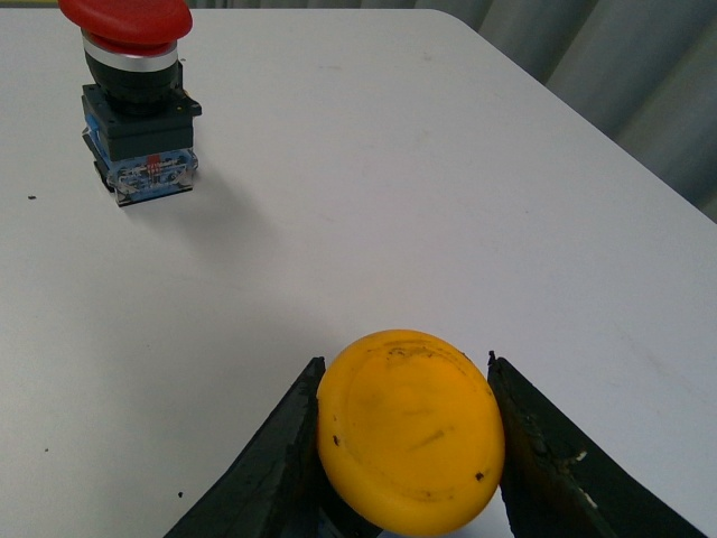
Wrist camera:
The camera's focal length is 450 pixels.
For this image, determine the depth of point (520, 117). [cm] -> ~35.6 cm.
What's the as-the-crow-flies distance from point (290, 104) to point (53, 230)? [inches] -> ~5.9 in.
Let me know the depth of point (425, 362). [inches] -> ~3.4 in.
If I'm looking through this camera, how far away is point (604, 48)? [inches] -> ~19.2 in.
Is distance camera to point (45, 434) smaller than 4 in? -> No.
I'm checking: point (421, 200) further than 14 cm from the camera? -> Yes.
